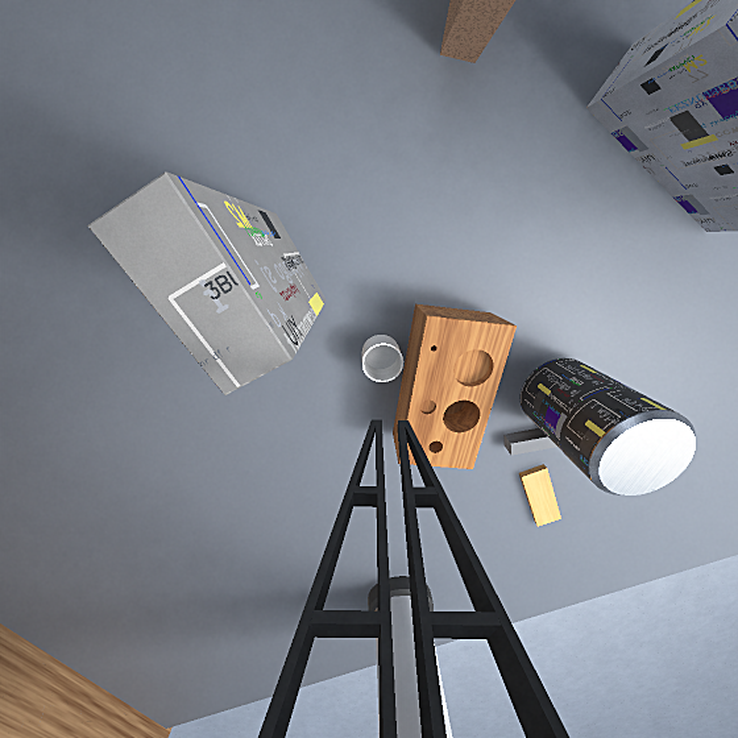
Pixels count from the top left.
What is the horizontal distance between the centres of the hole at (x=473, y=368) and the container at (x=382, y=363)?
2.8 in

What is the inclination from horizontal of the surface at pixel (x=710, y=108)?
90°

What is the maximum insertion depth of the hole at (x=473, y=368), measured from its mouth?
0.3 in

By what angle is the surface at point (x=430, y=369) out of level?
0°

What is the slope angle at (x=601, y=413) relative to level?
90°

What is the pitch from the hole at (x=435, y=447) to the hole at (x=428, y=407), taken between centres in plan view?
1.7 in

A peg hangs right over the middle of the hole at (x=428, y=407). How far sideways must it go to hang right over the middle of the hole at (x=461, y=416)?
1.3 in

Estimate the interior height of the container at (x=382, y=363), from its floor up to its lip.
1.0 in

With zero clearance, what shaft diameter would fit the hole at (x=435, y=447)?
0.5 in

